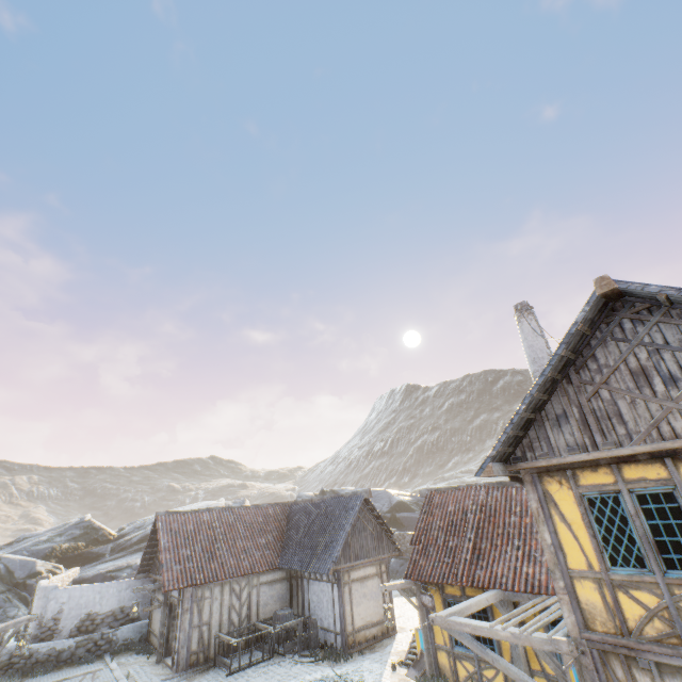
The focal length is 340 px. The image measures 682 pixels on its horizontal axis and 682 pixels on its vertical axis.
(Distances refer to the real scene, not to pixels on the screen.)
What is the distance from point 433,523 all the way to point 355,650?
644 cm

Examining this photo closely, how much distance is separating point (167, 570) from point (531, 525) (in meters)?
15.0

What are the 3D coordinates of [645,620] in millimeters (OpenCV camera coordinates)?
(5057, 4650, 5668)

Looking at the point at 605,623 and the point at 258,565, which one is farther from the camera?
the point at 258,565

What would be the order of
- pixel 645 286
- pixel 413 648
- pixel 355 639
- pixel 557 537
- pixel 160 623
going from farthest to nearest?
pixel 160 623 → pixel 355 639 → pixel 413 648 → pixel 557 537 → pixel 645 286

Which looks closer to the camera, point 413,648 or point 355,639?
point 413,648

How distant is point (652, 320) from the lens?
618 cm

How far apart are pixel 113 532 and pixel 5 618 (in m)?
12.7

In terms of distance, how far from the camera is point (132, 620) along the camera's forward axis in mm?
17938

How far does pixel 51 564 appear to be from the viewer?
2458 centimetres

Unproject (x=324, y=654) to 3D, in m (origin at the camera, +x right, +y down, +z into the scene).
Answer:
(-0.66, 12.62, 13.71)

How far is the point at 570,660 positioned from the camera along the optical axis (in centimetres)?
634

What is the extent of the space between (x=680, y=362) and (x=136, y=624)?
24.7 meters

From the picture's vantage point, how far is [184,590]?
14938 mm

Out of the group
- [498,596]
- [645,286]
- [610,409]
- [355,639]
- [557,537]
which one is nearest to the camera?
[645,286]

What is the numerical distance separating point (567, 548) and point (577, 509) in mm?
775

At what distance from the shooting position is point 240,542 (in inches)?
703

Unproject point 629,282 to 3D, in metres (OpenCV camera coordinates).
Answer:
(5.11, -1.03, 6.05)

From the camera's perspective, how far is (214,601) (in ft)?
50.3

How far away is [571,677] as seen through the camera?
5770 mm

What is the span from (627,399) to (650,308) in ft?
5.64

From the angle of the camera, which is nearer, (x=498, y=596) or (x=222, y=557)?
(x=498, y=596)

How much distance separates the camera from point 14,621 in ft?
37.7
